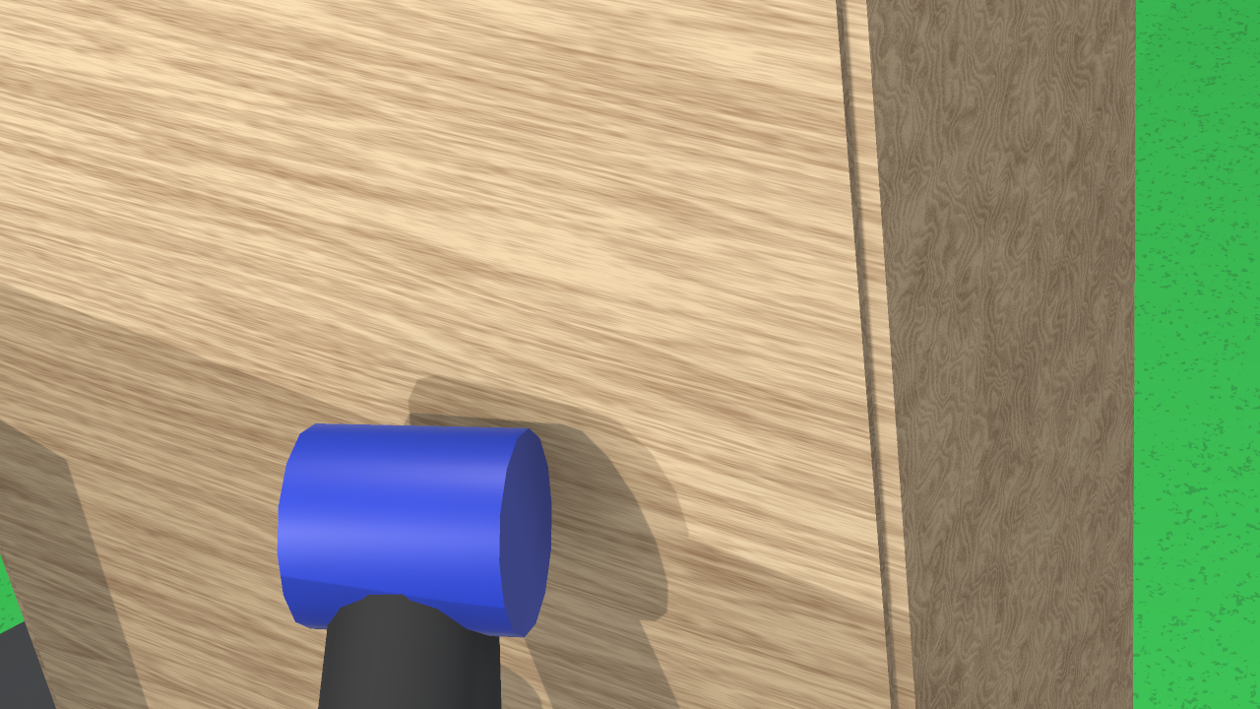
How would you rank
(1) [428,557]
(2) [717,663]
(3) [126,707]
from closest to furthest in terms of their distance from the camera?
(1) [428,557] < (2) [717,663] < (3) [126,707]

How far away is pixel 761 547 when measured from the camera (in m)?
0.869

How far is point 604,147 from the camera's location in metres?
0.796

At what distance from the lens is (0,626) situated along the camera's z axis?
245.3 cm

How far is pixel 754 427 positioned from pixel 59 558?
17.12 inches

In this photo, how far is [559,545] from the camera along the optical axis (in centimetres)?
93.1

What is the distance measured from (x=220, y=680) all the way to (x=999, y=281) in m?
0.449

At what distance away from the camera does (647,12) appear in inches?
29.62

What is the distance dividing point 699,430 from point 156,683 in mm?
414

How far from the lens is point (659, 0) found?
2.451ft

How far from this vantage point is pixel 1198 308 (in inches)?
103.62

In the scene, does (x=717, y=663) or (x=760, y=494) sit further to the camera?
(x=717, y=663)

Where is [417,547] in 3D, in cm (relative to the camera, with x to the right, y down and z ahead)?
(-7.2, 6.6, 84.6)

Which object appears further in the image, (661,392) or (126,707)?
(126,707)

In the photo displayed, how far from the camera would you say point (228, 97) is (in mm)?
882

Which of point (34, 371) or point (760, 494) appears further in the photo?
point (34, 371)

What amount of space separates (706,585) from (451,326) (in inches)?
5.17

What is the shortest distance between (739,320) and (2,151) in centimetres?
33.5

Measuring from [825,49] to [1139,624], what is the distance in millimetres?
1631

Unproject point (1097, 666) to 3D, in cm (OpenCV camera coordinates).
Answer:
(19.9, 13.3, 105.9)

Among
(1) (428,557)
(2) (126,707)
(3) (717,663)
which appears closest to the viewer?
(1) (428,557)

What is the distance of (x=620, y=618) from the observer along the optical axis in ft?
3.075

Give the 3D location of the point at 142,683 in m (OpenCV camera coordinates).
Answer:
(-0.229, 0.155, 1.166)
